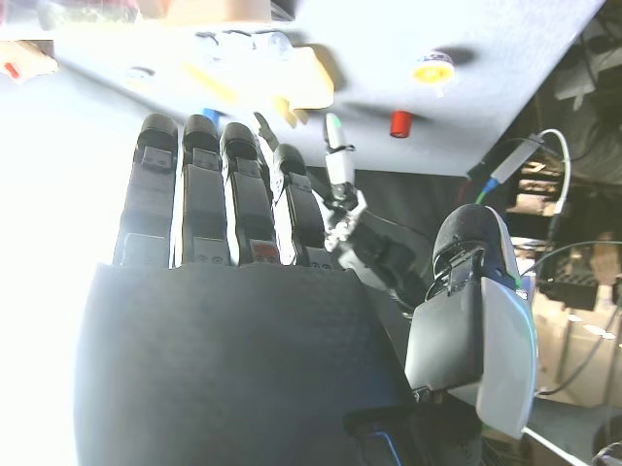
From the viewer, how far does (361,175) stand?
0.862 meters

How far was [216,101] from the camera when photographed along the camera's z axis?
56.0 centimetres

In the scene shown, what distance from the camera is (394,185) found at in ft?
2.792

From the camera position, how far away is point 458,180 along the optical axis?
0.843m
